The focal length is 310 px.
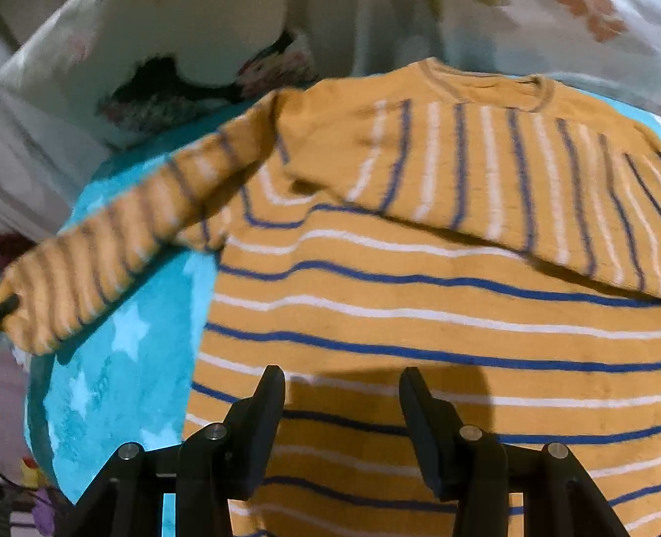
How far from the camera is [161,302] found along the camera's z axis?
8.53 inches

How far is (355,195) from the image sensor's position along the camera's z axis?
18.1cm

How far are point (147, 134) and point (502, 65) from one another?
0.435 metres

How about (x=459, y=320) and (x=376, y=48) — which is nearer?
(x=459, y=320)

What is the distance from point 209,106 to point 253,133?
13.5 cm

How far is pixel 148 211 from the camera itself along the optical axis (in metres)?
0.207

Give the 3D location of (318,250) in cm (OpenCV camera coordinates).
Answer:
(-0.7, -1.0, 17.2)

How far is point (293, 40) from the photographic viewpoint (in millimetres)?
252

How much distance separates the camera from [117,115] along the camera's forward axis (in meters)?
0.262

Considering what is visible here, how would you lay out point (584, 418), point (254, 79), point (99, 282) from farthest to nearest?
point (254, 79) > point (99, 282) > point (584, 418)

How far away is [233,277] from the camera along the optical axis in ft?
0.629

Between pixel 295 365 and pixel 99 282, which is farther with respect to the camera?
pixel 99 282

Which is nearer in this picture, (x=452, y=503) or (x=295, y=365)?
(x=452, y=503)

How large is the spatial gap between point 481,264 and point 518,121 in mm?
125

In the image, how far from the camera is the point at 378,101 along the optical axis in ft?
0.686

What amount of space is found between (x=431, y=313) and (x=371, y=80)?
227mm

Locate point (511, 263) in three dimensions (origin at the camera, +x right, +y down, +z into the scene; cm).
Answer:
(9.7, -0.4, 14.3)

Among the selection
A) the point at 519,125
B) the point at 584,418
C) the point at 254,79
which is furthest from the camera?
the point at 254,79

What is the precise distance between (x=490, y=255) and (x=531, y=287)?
0.097 feet

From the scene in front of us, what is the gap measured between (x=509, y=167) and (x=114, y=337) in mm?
334

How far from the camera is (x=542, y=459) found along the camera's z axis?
0.182 feet

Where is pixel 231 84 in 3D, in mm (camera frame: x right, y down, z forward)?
(-106, -199, 270)

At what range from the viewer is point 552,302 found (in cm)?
13.3
